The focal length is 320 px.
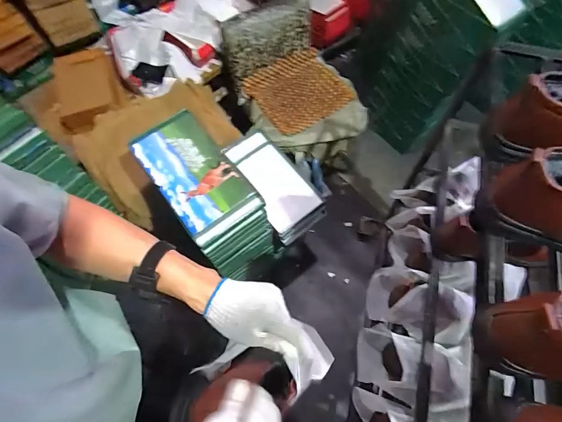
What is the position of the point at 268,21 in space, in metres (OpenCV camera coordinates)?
(-0.050, -0.798, 1.334)

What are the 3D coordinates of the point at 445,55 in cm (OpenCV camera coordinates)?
(67.8, -64.0, 129.7)

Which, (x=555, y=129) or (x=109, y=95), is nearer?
(x=555, y=129)

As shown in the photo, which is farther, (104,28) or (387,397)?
(104,28)

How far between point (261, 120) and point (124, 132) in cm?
56.8

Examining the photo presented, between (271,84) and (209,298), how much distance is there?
1.329 m

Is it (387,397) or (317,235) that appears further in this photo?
(317,235)

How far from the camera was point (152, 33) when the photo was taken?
4.623 feet

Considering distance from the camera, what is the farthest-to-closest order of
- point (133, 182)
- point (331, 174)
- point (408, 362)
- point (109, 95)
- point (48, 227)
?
point (331, 174) > point (109, 95) > point (133, 182) > point (408, 362) > point (48, 227)

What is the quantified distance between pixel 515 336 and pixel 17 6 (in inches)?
68.78

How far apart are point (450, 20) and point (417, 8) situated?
12.9cm

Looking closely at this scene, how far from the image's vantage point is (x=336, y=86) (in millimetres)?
1537

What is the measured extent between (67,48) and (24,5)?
0.187 meters

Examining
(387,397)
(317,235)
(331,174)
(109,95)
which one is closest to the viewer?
(387,397)

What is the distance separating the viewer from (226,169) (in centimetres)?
87.7

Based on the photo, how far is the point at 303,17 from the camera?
141.6cm

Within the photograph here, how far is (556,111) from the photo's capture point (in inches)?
17.72

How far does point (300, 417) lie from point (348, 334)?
410 mm

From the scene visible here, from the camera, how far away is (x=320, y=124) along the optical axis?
144.4 cm

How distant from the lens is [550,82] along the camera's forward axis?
1.571 ft

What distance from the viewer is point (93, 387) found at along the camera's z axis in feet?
1.282

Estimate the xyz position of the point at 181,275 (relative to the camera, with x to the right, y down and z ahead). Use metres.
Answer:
(-0.133, 0.086, 0.427)

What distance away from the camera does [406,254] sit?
0.950 m
